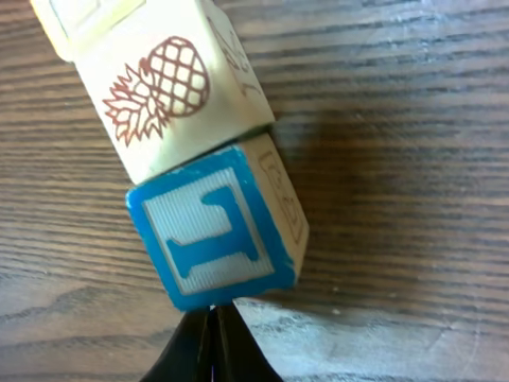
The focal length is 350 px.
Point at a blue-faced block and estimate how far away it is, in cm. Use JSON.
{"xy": [217, 212], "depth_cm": 7.1}
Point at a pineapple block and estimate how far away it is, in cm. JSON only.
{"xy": [154, 49], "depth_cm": 6.6}
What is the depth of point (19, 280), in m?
0.138
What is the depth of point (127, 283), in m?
0.120
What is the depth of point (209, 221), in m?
0.072
